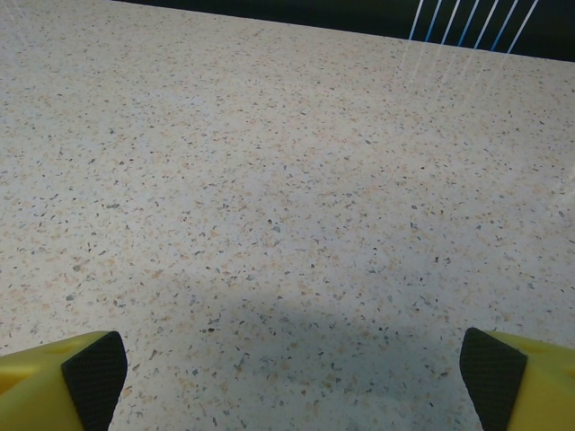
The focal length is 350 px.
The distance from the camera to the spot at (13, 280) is 0.181 meters.
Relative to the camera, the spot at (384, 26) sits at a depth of 0.392 meters.
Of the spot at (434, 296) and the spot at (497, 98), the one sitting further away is the spot at (497, 98).
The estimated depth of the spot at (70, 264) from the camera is 0.189 meters.
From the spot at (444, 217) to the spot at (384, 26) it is 0.274 meters.
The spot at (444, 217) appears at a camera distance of 0.224 meters.
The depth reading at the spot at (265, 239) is 0.206 meters.
